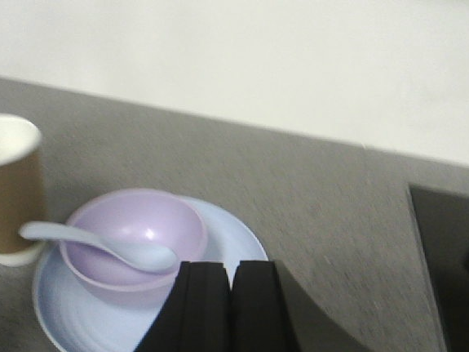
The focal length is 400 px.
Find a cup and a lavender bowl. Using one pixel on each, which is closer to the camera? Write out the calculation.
Cup: at (6, 189), depth ≈ 36.3 cm
Lavender bowl: at (134, 216), depth ≈ 43.5 cm
Compare the depths: 36.3 < 43.5
Closer to the camera: cup
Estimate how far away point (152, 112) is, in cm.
72.5
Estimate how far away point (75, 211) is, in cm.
49.0
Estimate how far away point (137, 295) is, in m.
0.334
